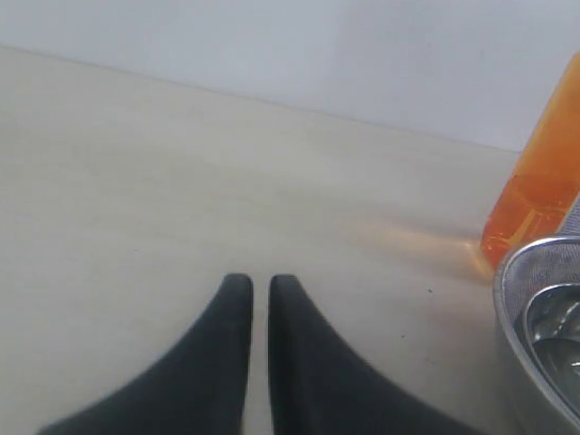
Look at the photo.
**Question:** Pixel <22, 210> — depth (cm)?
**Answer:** Looks like 41 cm.

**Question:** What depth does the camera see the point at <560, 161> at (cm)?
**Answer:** It's about 41 cm away.

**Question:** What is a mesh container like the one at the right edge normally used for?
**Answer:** It is normally used for holding small items.

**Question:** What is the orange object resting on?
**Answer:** The pale tabletop.

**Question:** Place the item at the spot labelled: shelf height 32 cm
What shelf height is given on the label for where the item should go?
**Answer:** 32 cm

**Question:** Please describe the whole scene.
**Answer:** A pale, mostly empty surface fills most of the view, with a plain light background behind it. At the right edge there are a see-through orange object and a grey mesh container, both partly cut off. Two dark, blurry gripper fingers reach in from the bottom.

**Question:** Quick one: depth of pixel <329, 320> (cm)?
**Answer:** The depth is 38 cm.

